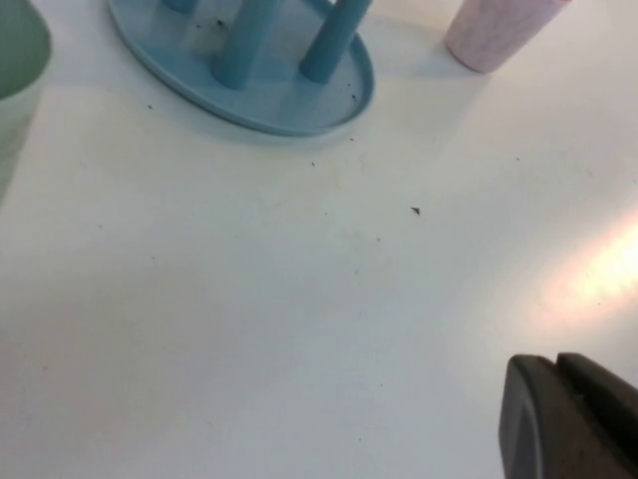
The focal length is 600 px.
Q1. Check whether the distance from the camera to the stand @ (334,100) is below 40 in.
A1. Yes

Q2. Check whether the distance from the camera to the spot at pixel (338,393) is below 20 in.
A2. Yes

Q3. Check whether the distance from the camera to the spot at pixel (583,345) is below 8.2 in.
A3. No

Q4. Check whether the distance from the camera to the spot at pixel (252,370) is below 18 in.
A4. Yes

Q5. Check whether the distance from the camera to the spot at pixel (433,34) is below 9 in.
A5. No

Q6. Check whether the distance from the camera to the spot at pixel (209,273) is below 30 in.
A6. Yes

